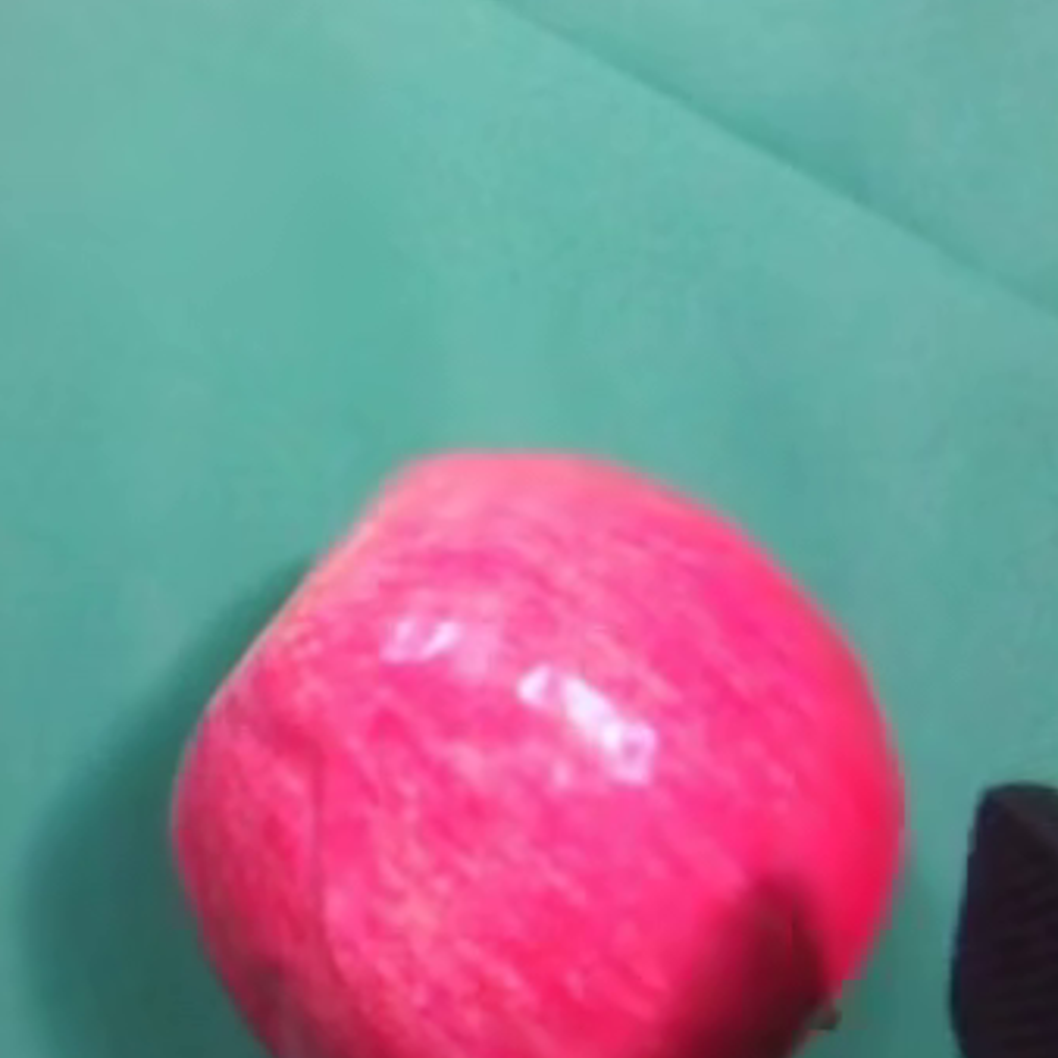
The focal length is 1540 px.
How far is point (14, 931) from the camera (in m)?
0.220
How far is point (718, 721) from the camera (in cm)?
14.9
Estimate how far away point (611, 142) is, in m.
0.227
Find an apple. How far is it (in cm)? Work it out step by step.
Location: (546, 818)
Edges: (283, 609), (797, 1048)
Size in the image = √((797 - 283)² + (1048 - 609)²) = 676 px
Real size ≈ 6.6 cm
Depth = focal length × real size / size in the image = 1540 × 6.6 / 676 = 15.0 cm
